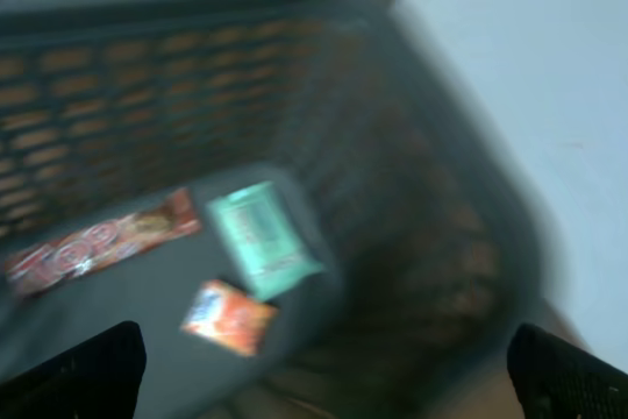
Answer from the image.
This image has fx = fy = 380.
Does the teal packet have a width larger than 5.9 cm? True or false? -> True.
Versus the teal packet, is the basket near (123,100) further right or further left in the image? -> Left.
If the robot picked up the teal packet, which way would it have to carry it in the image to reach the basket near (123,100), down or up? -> Up.
